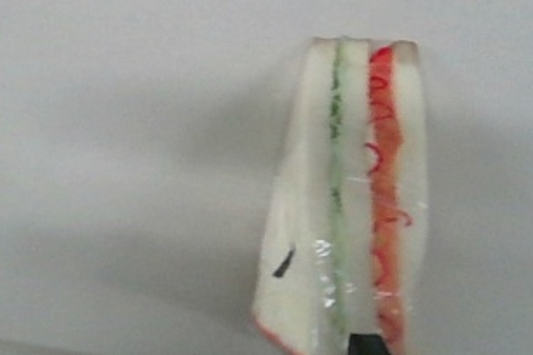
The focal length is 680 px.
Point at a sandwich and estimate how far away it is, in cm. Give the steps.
Pixel: (352, 221)
Opposite edges: (270, 199), (427, 226)
Size in the image = √((427 − 270)² + (226 − 199)²) = 159 px
Physical size ≈ 7.4 cm
Depth = focal length × physical size / size in the image = 680 × 7.4 / 159 = 31.6 cm
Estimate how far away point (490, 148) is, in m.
0.31
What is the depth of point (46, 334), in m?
0.34
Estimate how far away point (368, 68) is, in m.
0.30
